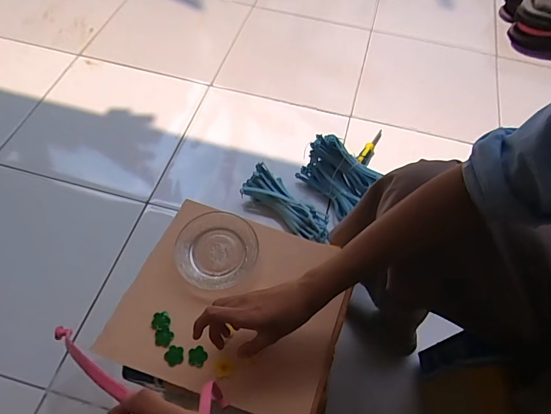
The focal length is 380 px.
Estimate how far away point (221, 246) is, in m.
0.54
